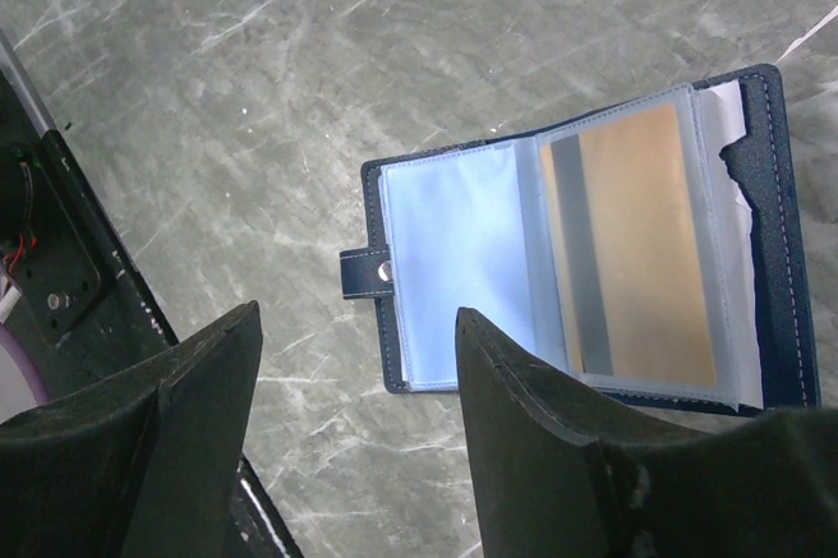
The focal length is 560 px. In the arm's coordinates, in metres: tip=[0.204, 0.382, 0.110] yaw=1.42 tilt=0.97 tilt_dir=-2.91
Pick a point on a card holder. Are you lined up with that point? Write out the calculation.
Card holder: pixel (480, 270)
Spot straight below the gripper: (464, 296)
Offset right in the picture ~ 0.007 m
Offset up in the picture ~ 0.010 m
Picture right, in the arm's axes = (cos(yaw), sin(yaw)) = (cos(1.42), sin(1.42)) = (0.150, 0.989)
Picture up, in the arm's axes = (-sin(yaw), cos(yaw)) = (-0.989, 0.150)
Move = offset right * picture right + offset up * picture up = 0.007 * (0.150, 0.989) + 0.010 * (-0.989, 0.150) = (-0.009, 0.008) m
Target = tip + move = (0.204, 0.382) + (-0.009, 0.008) = (0.195, 0.390) m
Length of the move = sqrt((-0.009)**2 + 0.008**2) = 0.012 m
Lined up (within 0.02 m)? 0.012 < 0.02, so yes
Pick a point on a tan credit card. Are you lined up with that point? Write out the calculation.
Tan credit card: pixel (635, 318)
Spot straight below the gripper: (464, 296)
Offset right in the picture ~ 0.063 m
Offset up in the picture ~ -0.005 m
Picture right, in the arm's axes = (cos(yaw), sin(yaw)) = (cos(1.42), sin(1.42)) = (0.150, 0.989)
Picture up, in the arm's axes = (-sin(yaw), cos(yaw)) = (-0.989, 0.150)
Move = offset right * picture right + offset up * picture up = 0.063 * (0.150, 0.989) + (-0.005) * (-0.989, 0.150) = (0.014, 0.062) m
Target = tip + move = (0.204, 0.382) + (0.014, 0.062) = (0.218, 0.444) m
Length of the move = sqrt(0.014**2 + 0.062**2) = 0.064 m
Lined up (within 0.02 m)? 0.064 >= 0.02, so no
